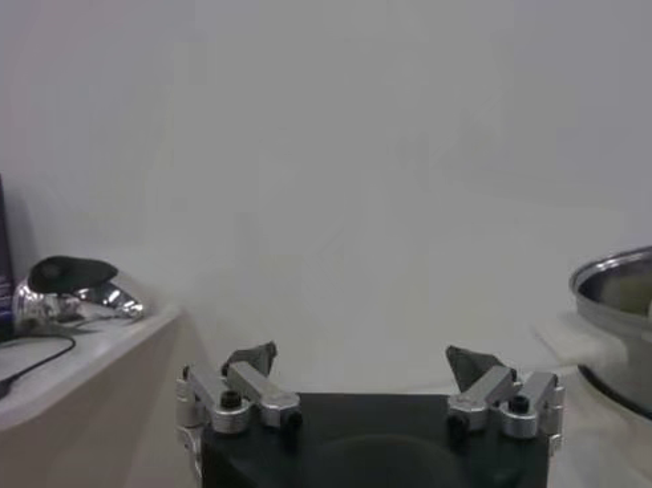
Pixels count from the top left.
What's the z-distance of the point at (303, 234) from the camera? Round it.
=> around 70 cm
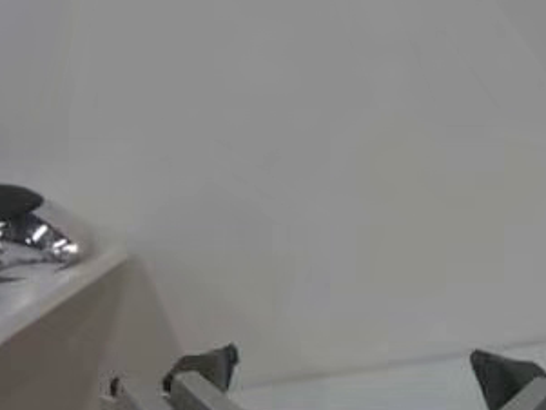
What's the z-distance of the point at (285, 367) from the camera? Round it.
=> around 74 cm
